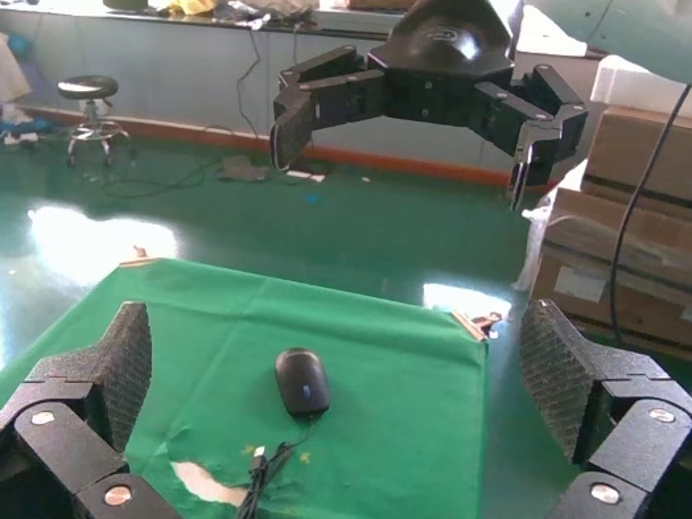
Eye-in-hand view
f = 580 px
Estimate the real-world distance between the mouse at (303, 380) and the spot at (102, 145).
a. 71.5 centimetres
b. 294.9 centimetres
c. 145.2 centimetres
b.
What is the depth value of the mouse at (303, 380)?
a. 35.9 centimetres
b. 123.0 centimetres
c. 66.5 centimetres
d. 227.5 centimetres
c.
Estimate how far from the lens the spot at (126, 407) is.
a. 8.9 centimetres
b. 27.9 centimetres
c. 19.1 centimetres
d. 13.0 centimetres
d.
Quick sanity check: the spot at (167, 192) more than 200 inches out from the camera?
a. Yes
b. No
b.
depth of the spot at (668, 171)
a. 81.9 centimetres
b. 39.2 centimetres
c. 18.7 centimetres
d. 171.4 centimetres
d.
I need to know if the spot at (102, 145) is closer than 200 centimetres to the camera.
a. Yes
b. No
b.
